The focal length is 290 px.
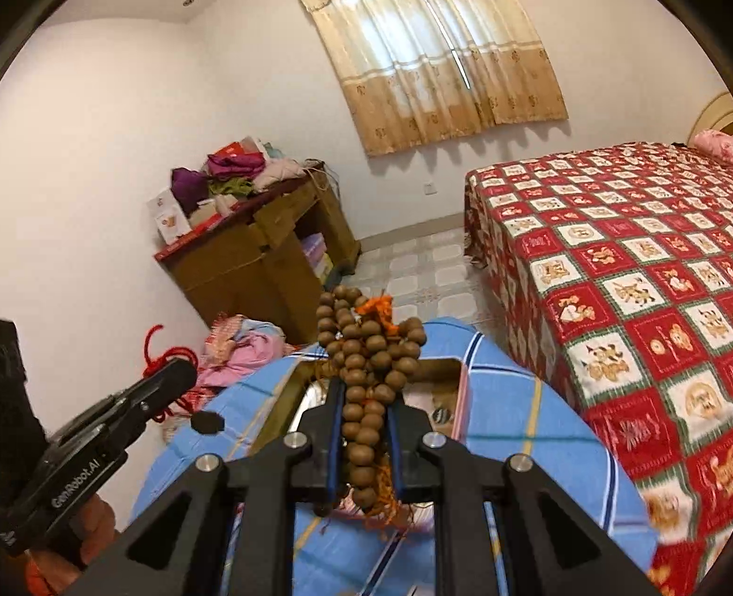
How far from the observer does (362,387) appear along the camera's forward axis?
10.2 cm

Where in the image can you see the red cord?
(152, 367)

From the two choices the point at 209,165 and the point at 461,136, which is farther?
the point at 461,136

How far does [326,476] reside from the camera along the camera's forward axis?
0.218ft

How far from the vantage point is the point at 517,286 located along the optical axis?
0.57m

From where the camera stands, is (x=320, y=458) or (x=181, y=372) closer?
(x=320, y=458)

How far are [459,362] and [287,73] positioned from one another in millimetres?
2222

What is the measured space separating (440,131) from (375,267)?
1.06m

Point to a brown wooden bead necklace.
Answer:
(364, 349)

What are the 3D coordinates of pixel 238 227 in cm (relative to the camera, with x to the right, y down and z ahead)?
(-50.1, -28.2, 103.3)

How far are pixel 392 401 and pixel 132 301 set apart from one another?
1380 millimetres

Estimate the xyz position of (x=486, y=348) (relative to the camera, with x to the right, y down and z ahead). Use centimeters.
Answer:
(13.7, 5.6, 30.4)

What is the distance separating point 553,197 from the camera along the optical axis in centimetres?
58.2

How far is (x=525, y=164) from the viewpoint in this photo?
2.927ft

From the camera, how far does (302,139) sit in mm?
1848

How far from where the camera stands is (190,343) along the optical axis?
126.3 cm

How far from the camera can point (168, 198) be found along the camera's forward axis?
1.04 meters

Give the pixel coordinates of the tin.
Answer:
(458,396)

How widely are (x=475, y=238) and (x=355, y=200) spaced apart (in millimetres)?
1092

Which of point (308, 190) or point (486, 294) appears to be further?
point (308, 190)
